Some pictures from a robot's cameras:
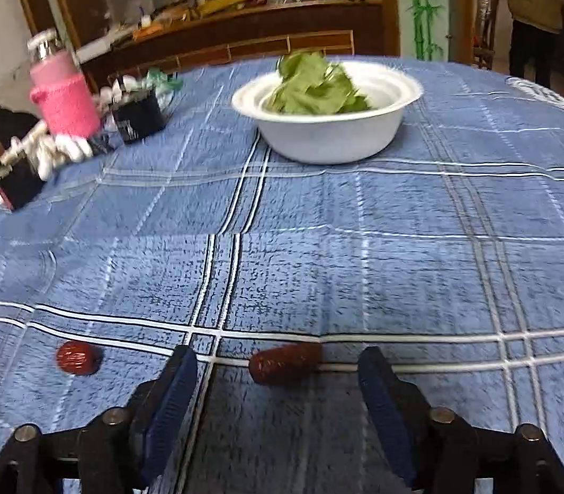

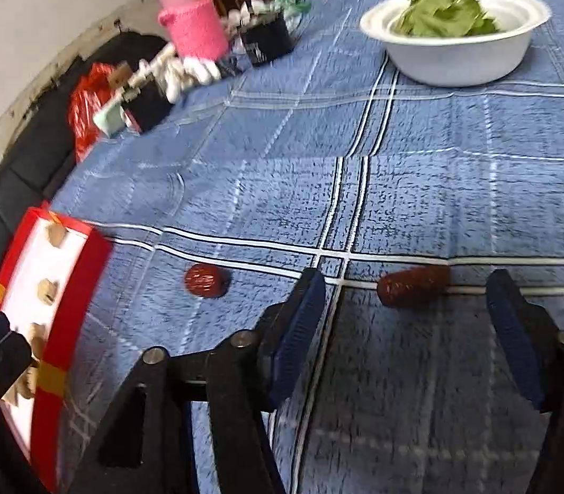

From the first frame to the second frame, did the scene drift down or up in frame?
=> up
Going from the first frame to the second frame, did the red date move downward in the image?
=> no
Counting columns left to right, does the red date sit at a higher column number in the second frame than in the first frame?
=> yes
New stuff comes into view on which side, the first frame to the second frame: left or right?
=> left
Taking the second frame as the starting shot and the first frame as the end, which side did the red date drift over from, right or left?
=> right
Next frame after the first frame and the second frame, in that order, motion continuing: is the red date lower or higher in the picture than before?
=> higher
